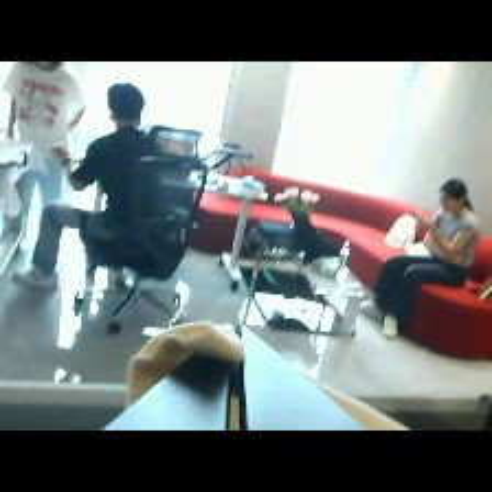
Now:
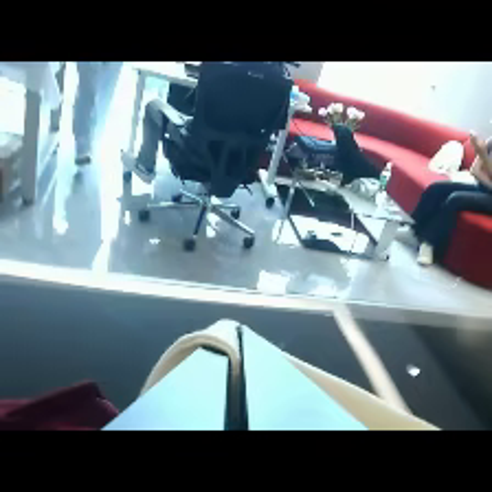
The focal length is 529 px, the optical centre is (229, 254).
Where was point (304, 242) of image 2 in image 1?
[270, 323]
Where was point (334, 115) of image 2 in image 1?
[290, 200]
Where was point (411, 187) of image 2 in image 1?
[370, 262]
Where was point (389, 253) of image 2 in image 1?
[355, 328]
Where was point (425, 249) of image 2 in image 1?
[389, 322]
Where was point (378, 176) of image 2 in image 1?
[337, 255]
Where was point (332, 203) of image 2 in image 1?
[295, 283]
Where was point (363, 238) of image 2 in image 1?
[330, 313]
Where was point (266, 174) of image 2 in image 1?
[229, 259]
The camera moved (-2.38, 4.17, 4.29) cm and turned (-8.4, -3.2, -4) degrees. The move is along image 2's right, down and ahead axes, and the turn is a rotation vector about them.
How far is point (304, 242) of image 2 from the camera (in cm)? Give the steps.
Same point in image 1: (270, 323)
Lens distortion: small
With the camera's turn undone = (270, 323) rotated by (8.4, 3.2, 4) degrees = (297, 249)
Shift in x = 297 − 304 = -7 px, too small to triangulate
Estimated depth ≈ 261.2 cm
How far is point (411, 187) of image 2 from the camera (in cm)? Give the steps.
Same point in image 1: (370, 262)
Lens distortion: small
With the camera's turn undone = (370, 262) rotated by (8.4, 3.2, 4) degrees = (405, 195)
Shift in y = 195 − 187 = 8 px, too small to triangulate
Estimated depth ≈ 322.8 cm
